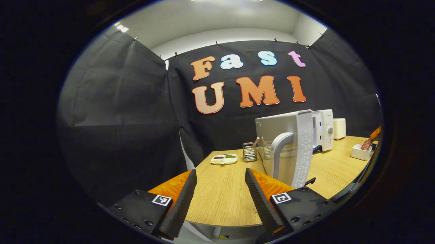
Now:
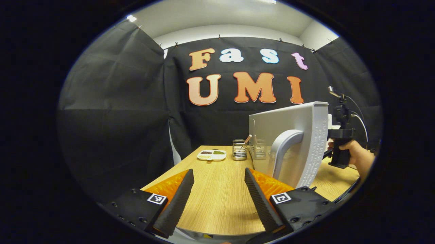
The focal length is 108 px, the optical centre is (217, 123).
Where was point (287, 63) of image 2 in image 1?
[285, 63]
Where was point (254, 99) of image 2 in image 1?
[258, 103]
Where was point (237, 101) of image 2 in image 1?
[242, 106]
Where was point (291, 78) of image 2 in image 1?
[291, 78]
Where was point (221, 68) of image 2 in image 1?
[223, 75]
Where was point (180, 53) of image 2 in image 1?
[182, 63]
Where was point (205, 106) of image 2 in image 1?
[213, 114]
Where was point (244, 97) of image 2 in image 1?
[248, 101]
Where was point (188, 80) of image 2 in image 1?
[193, 90]
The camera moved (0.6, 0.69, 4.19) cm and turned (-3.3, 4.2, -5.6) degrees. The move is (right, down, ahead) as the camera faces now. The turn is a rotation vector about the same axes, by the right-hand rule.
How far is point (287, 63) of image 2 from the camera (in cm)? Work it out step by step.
Same point in image 1: (285, 63)
Lens distortion: too large to triangulate
Depth ≈ 76.2 cm
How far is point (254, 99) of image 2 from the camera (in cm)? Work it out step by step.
Same point in image 1: (258, 103)
Lens distortion: too large to triangulate
Depth ≈ 84.8 cm
